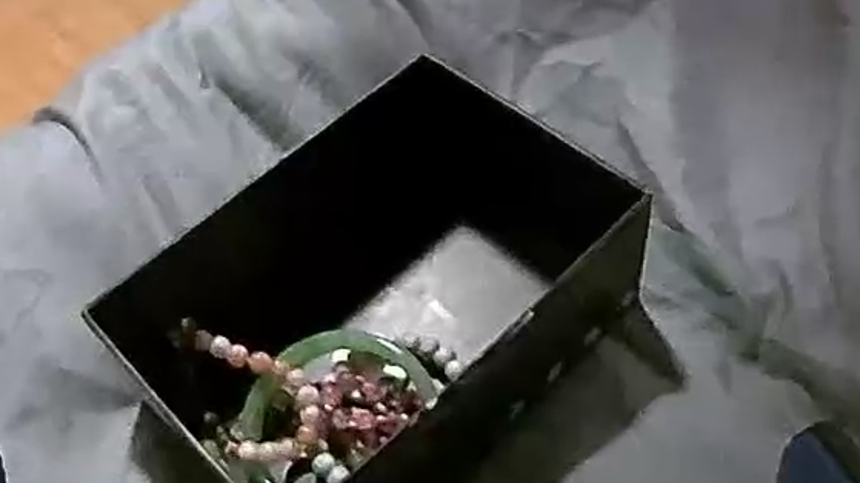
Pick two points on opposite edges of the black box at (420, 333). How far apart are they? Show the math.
Actual span ≈ 13.1 cm
Opposite edges: (285, 156), (498, 434)
Span in the image = √((498 - 285)² + (434 - 156)²) = 350 px
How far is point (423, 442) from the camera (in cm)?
29.4
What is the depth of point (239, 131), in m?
0.432
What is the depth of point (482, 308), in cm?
37.9
